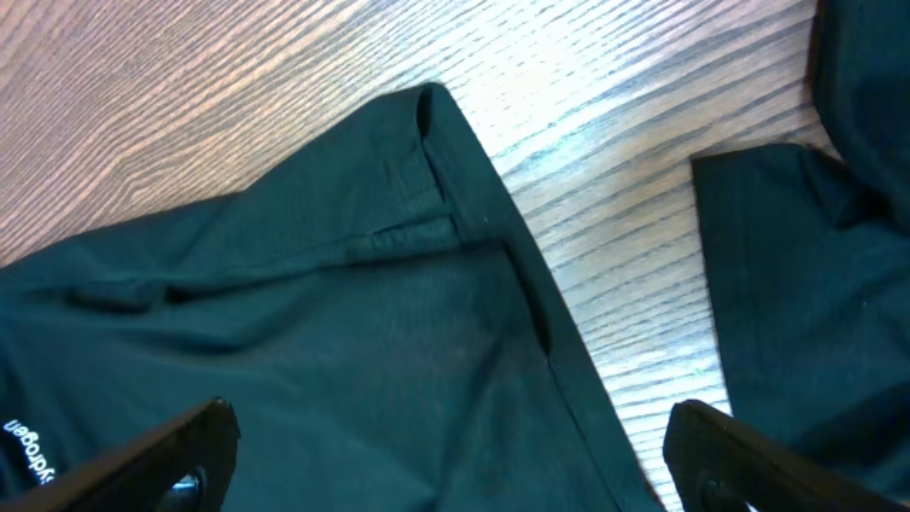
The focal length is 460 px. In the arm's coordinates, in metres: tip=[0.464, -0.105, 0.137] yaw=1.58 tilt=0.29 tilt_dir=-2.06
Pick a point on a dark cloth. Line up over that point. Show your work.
Dark cloth: pixel (336, 297)
Going straight down, the gripper lands at: (526, 246)
Error right in the image ≈ -0.105 m
Error up in the image ≈ -0.038 m
Image right, in the arm's axes = (cos(yaw), sin(yaw)) = (cos(1.58), sin(1.58)) = (-0.009, 1.000)
Image up, in the arm's axes = (-sin(yaw), cos(yaw)) = (-1.000, -0.009)
Move = error right × image right + error up × image up = -0.105 × (-0.009, 1.000) + (-0.038) × (-1.000, -0.009) = (0.039, -0.105) m
Goal = tip + move = (0.464, -0.105) + (0.039, -0.105) = (0.503, -0.210) m
Length of the move = √(0.039² + (-0.105)²) = 0.112 m
Lined up already (within 0.02 m)? 0.112 ≥ 0.02, so no
